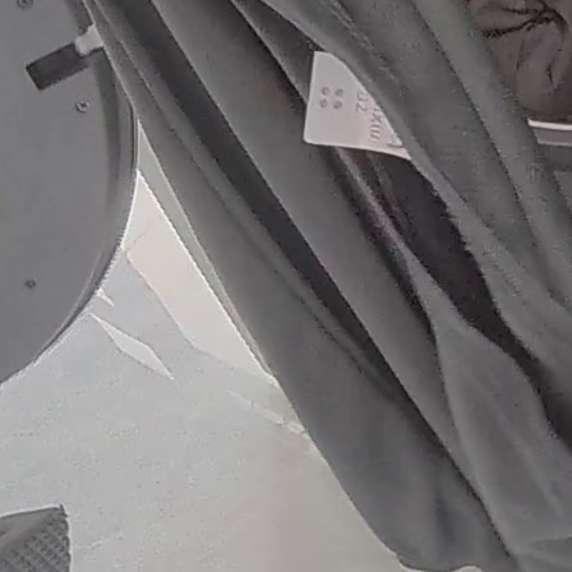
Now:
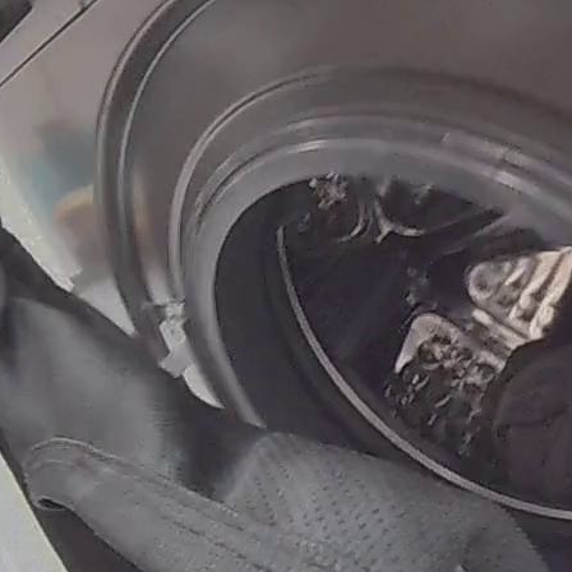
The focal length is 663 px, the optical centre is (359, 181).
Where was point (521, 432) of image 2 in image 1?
[494, 38]
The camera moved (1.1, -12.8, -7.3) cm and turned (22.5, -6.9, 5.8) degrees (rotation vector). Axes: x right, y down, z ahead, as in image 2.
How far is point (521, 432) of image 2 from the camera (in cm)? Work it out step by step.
Same point in image 1: (494, 38)
Lens distortion: too large to triangulate
Depth by eye ≈ 47.0 cm
